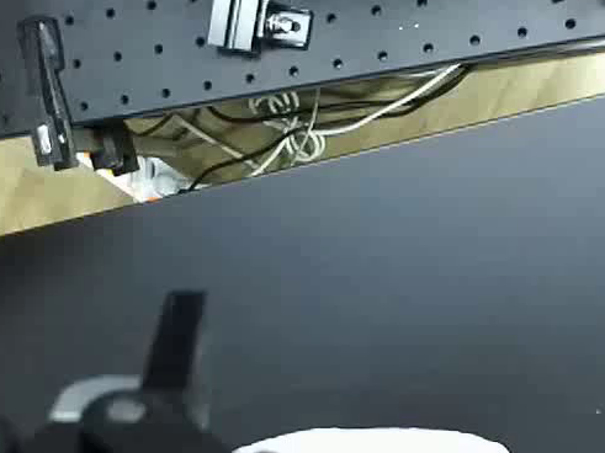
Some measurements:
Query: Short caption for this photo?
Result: Cables in a gap beside a dark tabletop
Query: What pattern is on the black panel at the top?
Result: It has a regular grid of small round holes.
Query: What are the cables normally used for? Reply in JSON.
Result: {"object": "cables", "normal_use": "carrying power or data"}
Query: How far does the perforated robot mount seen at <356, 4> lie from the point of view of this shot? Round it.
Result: ~60 cm
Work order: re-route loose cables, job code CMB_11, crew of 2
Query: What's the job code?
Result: CMB_11
